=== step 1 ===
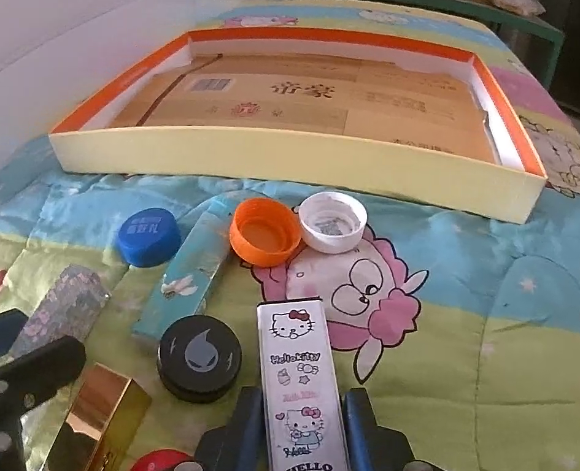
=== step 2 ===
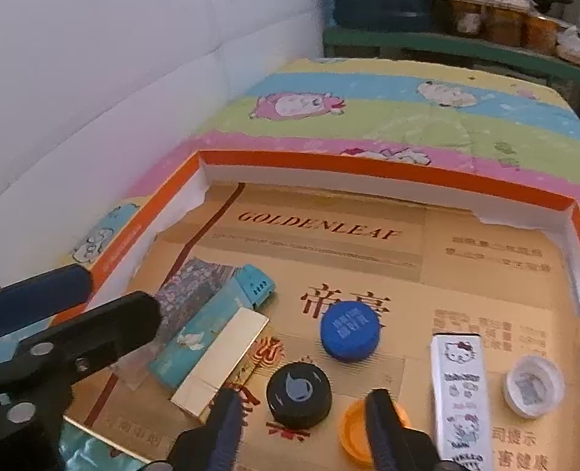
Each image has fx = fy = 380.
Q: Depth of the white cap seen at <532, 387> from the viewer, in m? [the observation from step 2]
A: The white cap seen at <532, 387> sits about 0.139 m away.
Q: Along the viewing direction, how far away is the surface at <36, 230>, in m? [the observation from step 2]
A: Maybe 0.264 m.
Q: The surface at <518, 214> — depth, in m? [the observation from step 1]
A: The depth is 0.177 m.
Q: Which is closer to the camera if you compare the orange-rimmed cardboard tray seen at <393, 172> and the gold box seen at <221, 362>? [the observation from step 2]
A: The gold box is closest.
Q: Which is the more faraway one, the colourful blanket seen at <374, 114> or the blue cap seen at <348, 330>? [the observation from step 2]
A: I'd go with the colourful blanket.
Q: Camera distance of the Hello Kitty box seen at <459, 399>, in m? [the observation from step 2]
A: The Hello Kitty box seen at <459, 399> sits about 0.140 m away.
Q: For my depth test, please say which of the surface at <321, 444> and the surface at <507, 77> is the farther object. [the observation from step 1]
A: Farther: the surface at <507, 77>
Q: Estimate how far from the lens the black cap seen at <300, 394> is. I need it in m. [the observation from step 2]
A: Depth: 0.154 m.
